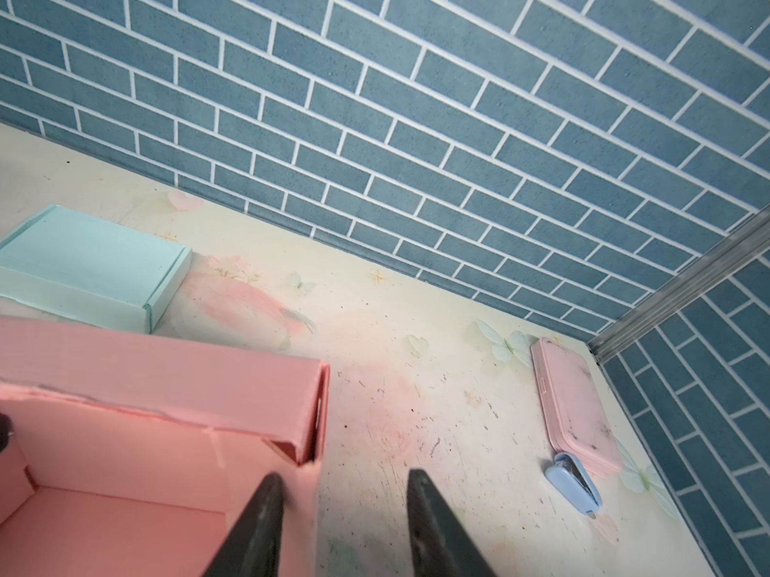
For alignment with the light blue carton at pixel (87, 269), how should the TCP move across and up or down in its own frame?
It's 0.256 meters left and 0.034 meters down.
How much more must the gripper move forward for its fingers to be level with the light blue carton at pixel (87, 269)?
Roughly 0.253 meters ahead of the tips.
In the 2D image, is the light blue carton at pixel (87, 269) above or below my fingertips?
The light blue carton at pixel (87, 269) appears above the fingertips in the 2D image.
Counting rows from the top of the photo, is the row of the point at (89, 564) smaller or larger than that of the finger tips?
The row number is larger for the point at (89, 564).
